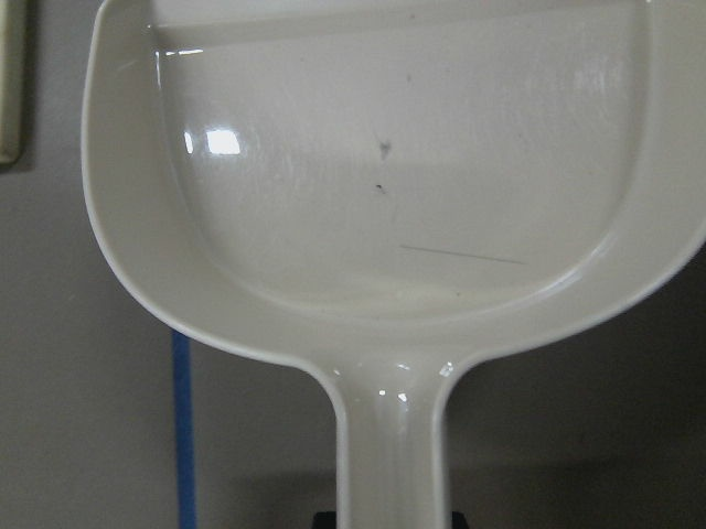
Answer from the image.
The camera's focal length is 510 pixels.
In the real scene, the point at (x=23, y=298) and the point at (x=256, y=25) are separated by 7.9 inches, point to point.
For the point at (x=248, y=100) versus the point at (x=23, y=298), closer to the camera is the point at (x=248, y=100).
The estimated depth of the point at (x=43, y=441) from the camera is 11.2 inches.
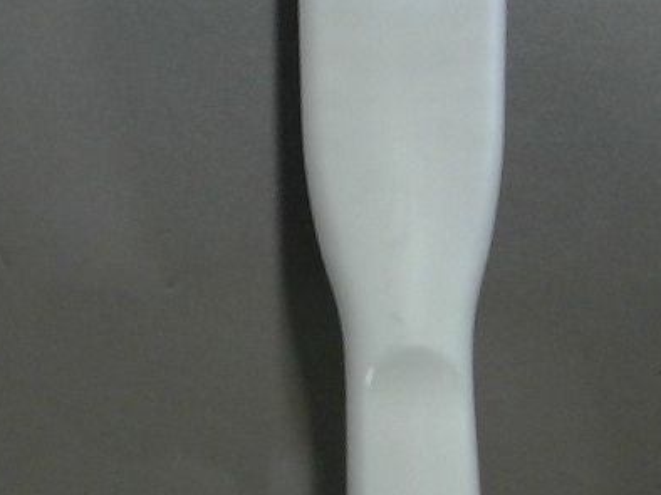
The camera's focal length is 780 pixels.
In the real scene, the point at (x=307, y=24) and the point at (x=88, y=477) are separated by 5.2 inches, point to point.
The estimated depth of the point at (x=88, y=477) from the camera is 8.3 inches.
